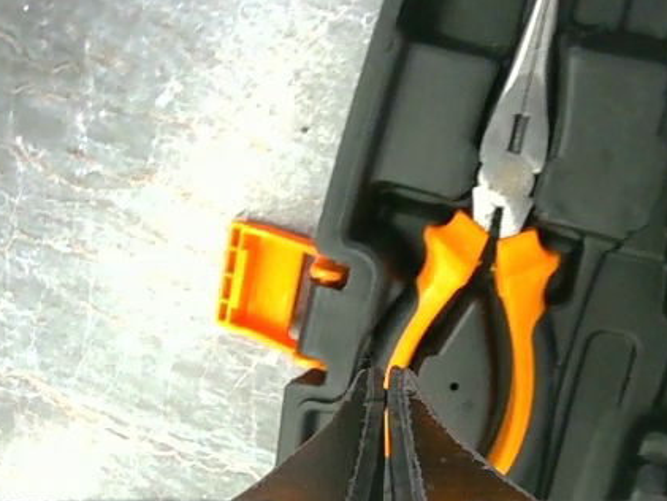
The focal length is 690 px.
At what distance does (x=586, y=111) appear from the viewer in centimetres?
18.2

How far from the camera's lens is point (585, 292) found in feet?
0.672

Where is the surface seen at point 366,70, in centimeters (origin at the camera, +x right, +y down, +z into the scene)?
(0.9, -4.8, 18.7)

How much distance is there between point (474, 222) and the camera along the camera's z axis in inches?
7.65

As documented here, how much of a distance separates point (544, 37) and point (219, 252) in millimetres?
124

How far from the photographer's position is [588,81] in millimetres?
181

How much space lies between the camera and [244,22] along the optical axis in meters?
0.225

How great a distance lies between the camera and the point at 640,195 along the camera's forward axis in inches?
7.17

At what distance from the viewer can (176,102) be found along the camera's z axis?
233 mm

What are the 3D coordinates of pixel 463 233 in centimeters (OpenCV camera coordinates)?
(3.8, -0.5, 19.4)

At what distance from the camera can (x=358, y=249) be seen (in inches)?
7.60

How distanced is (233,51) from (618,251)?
13.6cm

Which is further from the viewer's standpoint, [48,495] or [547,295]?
[48,495]

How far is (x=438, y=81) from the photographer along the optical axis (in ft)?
0.618

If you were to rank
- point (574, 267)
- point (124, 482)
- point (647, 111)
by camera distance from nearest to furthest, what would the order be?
1. point (647, 111)
2. point (574, 267)
3. point (124, 482)

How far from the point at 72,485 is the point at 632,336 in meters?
0.213

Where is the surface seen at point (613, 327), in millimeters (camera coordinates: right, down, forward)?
(88, 24, 207)

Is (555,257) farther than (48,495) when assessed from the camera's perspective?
No

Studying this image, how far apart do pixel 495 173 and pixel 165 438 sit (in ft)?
0.505

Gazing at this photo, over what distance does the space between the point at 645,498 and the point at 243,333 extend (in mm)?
137

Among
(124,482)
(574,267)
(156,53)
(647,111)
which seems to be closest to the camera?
(647,111)

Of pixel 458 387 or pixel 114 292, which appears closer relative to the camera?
pixel 458 387

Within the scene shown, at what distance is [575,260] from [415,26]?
8.3 centimetres
